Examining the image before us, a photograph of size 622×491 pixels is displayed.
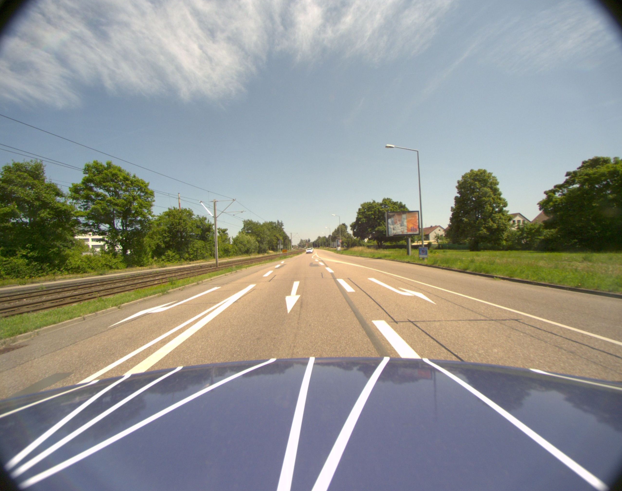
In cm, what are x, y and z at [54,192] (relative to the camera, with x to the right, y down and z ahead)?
(-2126, -439, 1853)

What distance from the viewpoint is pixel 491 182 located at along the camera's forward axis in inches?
1498

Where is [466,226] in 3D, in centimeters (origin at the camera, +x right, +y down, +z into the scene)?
(2750, -340, 3864)

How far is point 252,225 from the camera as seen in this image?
7227 centimetres

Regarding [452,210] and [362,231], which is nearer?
[452,210]

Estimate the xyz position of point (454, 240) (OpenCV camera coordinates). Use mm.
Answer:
(27917, -992, 42539)

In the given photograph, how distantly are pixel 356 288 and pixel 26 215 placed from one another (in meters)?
23.9

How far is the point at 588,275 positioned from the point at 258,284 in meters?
13.8

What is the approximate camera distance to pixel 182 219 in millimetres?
33530

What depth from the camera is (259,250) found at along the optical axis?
74895mm

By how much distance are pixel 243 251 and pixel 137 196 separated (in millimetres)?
35661

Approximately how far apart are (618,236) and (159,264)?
2150 inches

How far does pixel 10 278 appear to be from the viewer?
15.5 m

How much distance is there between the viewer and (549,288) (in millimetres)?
7777

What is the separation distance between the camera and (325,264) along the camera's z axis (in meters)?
20.6

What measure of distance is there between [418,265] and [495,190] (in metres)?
33.3

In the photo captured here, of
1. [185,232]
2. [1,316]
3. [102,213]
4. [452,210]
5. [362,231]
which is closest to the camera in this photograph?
[1,316]

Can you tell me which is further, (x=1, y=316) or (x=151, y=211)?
(x=151, y=211)

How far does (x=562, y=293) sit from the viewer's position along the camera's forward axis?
7.23m

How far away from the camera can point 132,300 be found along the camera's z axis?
8346 millimetres

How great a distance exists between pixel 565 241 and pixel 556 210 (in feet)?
39.3

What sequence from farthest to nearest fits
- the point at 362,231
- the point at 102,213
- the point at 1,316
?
the point at 362,231 > the point at 102,213 > the point at 1,316
